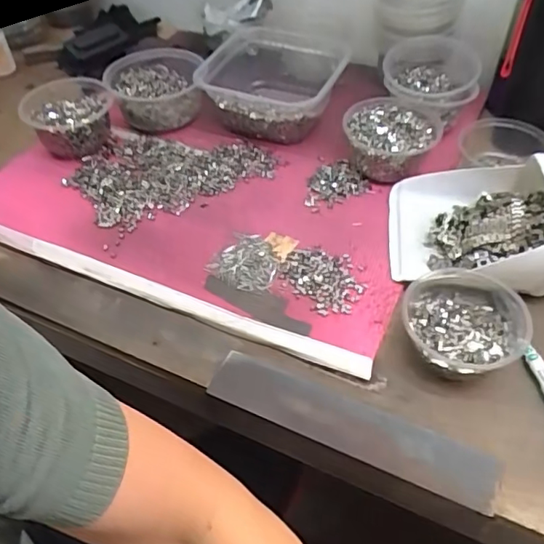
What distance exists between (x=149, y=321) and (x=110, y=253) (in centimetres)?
10.0

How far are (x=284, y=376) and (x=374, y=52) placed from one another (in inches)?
19.37

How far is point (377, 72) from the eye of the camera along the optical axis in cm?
81.7

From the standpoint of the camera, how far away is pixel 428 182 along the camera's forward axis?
2.019 feet

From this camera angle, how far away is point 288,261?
22.46 inches

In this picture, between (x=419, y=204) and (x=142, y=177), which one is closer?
(x=419, y=204)

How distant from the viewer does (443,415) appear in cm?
46.5

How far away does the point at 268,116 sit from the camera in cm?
68.4

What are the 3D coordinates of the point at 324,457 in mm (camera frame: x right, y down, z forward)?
(45, 157, 464)

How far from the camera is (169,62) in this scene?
0.764m

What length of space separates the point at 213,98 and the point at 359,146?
21.3 centimetres

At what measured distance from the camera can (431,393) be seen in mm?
484

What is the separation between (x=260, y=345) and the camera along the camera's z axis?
518mm

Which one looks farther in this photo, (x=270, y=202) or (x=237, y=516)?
(x=270, y=202)

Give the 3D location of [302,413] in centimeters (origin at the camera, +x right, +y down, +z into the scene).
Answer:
(2.6, 12.1, 46.6)

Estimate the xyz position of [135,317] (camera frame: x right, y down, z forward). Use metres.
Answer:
(-0.138, 0.046, 0.553)

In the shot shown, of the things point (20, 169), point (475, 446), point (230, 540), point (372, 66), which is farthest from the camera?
point (372, 66)

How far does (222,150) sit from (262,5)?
0.293 meters

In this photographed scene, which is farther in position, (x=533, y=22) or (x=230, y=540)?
(x=533, y=22)

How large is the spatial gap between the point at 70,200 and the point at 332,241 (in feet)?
1.050

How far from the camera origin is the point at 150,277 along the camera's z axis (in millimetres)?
568

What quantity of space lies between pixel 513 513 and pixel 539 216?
11.19 inches

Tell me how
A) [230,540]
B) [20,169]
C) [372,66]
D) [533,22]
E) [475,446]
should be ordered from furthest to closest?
[372,66], [20,169], [533,22], [475,446], [230,540]
